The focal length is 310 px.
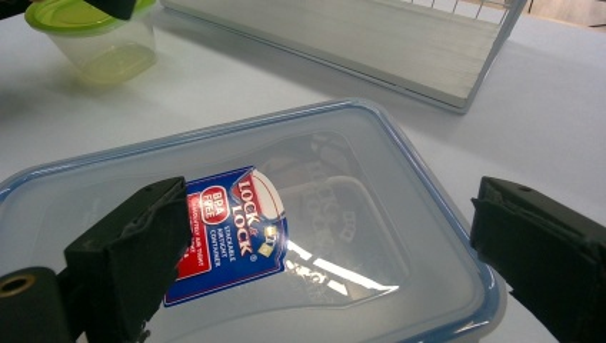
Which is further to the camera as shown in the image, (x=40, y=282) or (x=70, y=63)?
(x=70, y=63)

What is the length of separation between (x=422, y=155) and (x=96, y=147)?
260 mm

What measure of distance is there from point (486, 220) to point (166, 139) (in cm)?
23.9

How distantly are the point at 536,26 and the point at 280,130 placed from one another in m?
0.332

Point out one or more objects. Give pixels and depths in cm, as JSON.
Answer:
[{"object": "green-lidded tub", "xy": [96, 36], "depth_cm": 27.0}]

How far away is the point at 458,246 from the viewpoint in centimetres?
19.2

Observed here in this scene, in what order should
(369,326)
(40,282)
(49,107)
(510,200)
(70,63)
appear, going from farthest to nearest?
(70,63)
(49,107)
(369,326)
(510,200)
(40,282)

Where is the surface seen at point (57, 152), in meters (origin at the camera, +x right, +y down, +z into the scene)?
(-0.198, -0.015, 0.250)

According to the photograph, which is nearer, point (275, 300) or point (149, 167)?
point (275, 300)

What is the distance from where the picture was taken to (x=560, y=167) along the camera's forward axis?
22.6 cm

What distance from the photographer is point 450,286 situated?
0.177m

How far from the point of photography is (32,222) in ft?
0.687

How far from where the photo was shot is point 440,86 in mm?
267

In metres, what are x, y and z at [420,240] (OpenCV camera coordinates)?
(0.074, 0.044, 0.194)

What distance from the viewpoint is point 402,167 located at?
230 mm

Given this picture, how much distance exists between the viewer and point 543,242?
0.068 m

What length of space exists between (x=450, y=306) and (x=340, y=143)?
0.134 m

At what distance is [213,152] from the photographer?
245 mm
